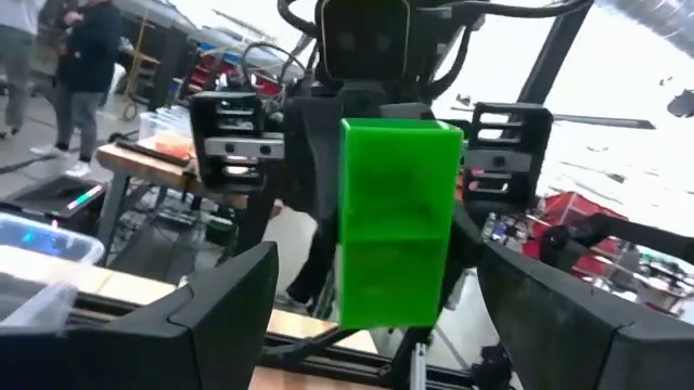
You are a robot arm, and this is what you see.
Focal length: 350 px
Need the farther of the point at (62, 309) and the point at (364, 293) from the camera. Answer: point at (62, 309)
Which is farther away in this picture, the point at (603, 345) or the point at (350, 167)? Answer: point at (350, 167)
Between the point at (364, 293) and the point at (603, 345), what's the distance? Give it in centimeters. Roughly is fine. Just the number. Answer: 6
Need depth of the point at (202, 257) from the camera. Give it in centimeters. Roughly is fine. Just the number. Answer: 230
